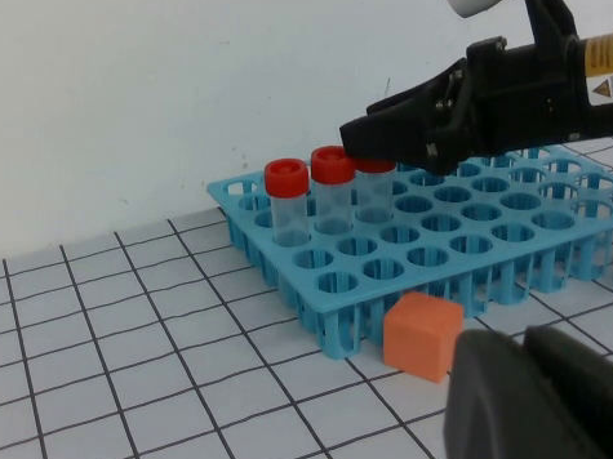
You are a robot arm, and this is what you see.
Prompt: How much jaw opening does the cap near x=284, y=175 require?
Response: 2.8 centimetres

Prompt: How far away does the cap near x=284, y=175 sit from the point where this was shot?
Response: 51.2 centimetres

